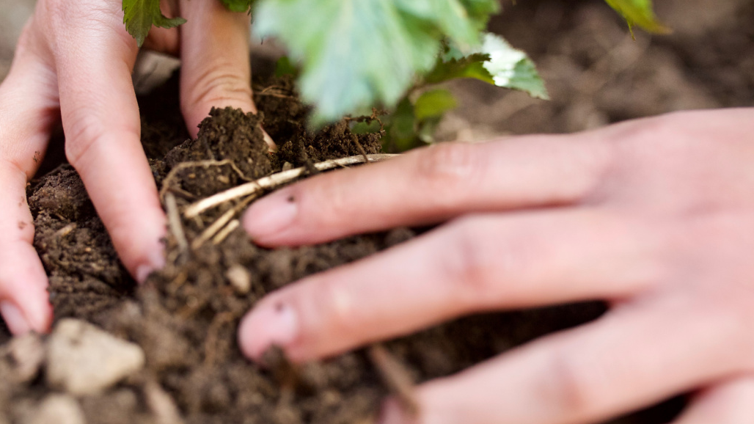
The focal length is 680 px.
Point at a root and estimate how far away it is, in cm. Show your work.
Location: (276, 182)
Endpoints: (182, 213), (396, 154)
Span in the image = √((396 − 182)² + (213 − 154)²) = 222 px
Physical span ≈ 4.5 cm
Depth = focal length × physical span ÷ span in the image = 680 × 4.5 ÷ 222 = 13.8 cm
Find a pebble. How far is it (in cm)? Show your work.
Location: (89, 359)
Endpoints: (46, 355), (144, 363)
Span in the image = √((144 − 46)² + (363 − 355)²) = 98 px
Physical span ≈ 1.7 cm
Depth = focal length × physical span ÷ span in the image = 680 × 1.7 ÷ 98 = 11.8 cm
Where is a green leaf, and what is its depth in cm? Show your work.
Location: (491, 67)
Endpoints: (440, 61), (539, 75)
Span in the image = √((539 − 440)² + (75 − 61)²) = 100 px
Physical span ≈ 2.3 cm
Depth = focal length × physical span ÷ span in the image = 680 × 2.3 ÷ 100 = 15.6 cm
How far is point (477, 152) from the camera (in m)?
0.132
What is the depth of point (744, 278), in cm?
12.2
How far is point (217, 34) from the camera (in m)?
0.167
